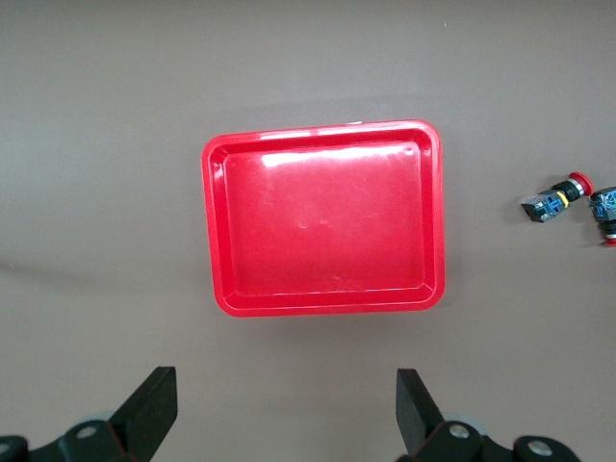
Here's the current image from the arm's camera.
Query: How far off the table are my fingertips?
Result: The tips are 15.5 inches up.
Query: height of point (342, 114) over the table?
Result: Its height is 0.0 inches.
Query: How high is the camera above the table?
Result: It's 21.5 inches up.
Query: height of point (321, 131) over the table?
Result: It's 0.8 inches up.
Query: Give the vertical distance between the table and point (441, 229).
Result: Its height is 1.0 inches.
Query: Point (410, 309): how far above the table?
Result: It's 1.0 inches up.
